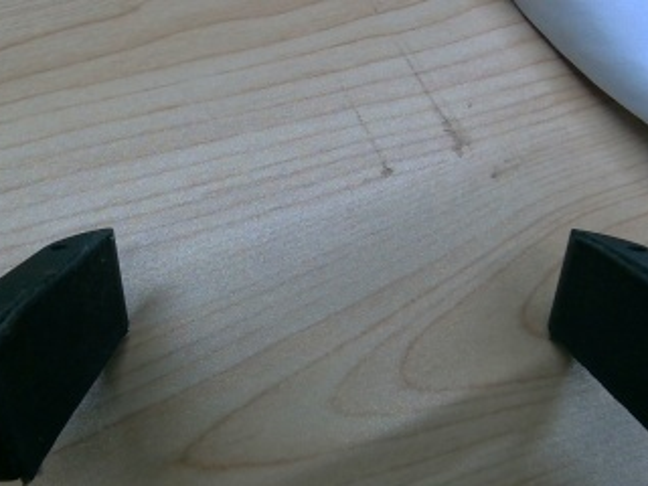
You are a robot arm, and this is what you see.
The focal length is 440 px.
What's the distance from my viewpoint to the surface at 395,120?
0.120 metres
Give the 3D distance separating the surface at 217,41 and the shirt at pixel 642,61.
0.114 metres
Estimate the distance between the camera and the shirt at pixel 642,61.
0.113 metres
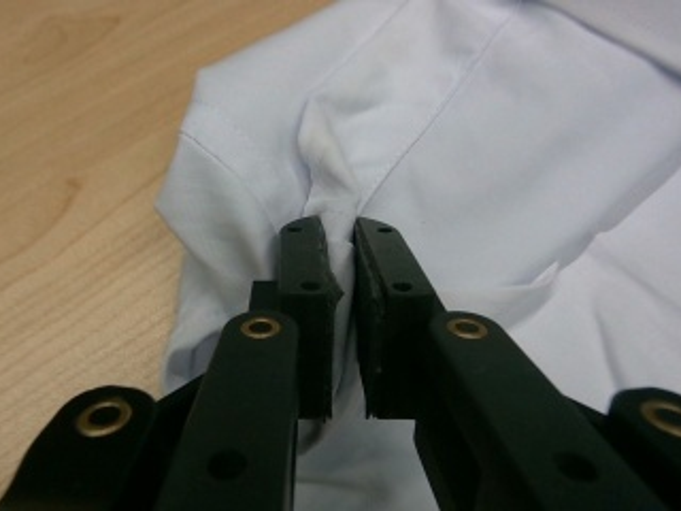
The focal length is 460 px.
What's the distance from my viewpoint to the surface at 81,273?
0.119 metres
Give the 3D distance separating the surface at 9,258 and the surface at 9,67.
0.080 metres
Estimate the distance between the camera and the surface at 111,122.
0.145 metres
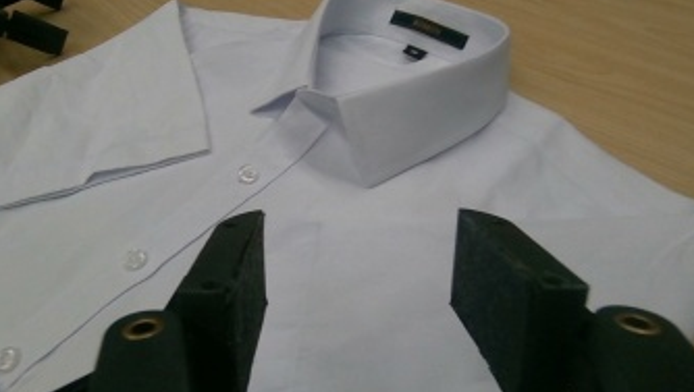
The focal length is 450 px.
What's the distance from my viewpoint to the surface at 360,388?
0.175 metres
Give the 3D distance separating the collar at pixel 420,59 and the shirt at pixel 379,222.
0.142 metres
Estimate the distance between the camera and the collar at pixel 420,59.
0.313 metres
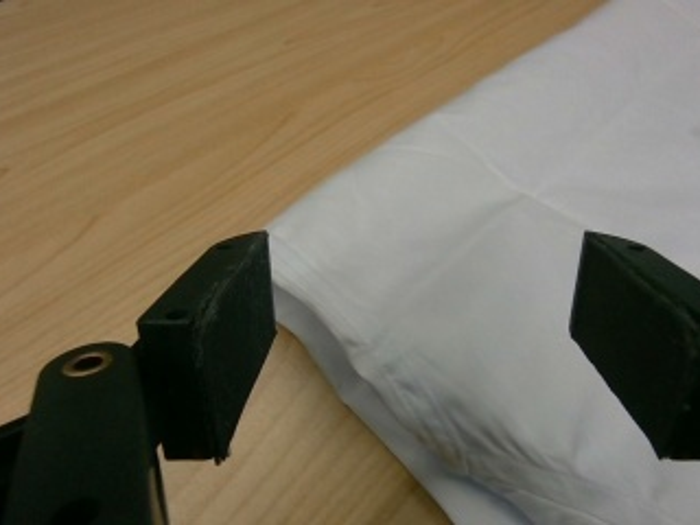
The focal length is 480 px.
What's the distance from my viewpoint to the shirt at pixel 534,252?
0.187 metres
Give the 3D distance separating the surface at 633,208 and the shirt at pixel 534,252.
0.062 metres
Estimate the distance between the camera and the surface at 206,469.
0.158 metres
